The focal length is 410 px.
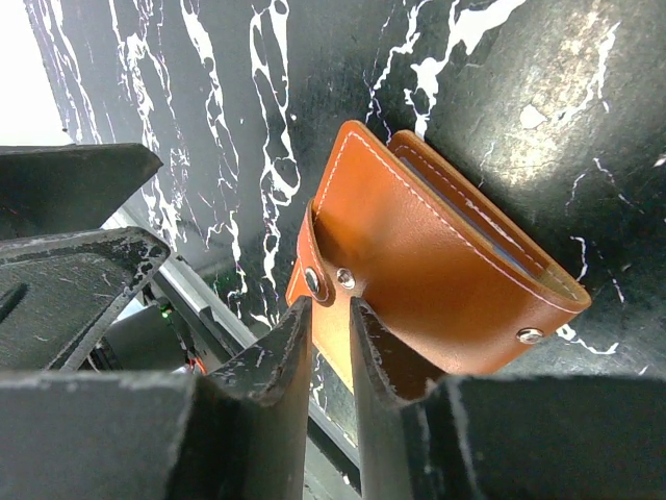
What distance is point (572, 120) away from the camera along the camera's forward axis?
91mm

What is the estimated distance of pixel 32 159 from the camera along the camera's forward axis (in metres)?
0.171

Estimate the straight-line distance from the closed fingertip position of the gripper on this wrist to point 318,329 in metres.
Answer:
0.029

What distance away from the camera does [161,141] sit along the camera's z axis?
26.4 cm

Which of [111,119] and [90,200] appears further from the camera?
[111,119]

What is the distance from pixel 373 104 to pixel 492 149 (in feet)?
0.139

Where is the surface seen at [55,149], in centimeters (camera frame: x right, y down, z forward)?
(-12.2, -4.6, 17.5)

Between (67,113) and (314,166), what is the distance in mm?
386

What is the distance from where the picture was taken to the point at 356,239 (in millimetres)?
134

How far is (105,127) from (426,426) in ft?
1.261

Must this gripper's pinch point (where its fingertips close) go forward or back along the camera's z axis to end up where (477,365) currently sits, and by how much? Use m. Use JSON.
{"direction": "back", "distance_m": 0.028}

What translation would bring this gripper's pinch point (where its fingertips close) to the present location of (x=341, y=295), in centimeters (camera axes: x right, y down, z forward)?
(0.3, -0.4, 0.2)

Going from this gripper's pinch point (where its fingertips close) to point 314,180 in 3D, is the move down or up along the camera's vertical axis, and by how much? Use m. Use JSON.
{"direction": "up", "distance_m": 0.049}

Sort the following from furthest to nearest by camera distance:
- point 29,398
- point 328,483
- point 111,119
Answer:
point 111,119 > point 328,483 > point 29,398

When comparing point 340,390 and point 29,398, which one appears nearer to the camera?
point 29,398

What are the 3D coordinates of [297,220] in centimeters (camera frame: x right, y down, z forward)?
(-1.8, -1.5, 18.6)

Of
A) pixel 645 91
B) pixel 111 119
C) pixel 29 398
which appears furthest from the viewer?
pixel 111 119

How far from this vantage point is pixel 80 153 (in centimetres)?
17.7

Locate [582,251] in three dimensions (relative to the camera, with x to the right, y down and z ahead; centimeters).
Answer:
(6.1, -0.1, 10.0)

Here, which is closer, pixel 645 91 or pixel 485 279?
pixel 645 91

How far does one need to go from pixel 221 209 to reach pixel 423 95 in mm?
155

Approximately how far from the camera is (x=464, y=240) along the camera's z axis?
10.4cm

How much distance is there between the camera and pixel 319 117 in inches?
5.88

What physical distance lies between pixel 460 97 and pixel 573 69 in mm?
28

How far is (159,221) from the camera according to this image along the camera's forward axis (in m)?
0.330

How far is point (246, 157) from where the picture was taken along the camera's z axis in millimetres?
197

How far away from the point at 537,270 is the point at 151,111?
0.248 metres
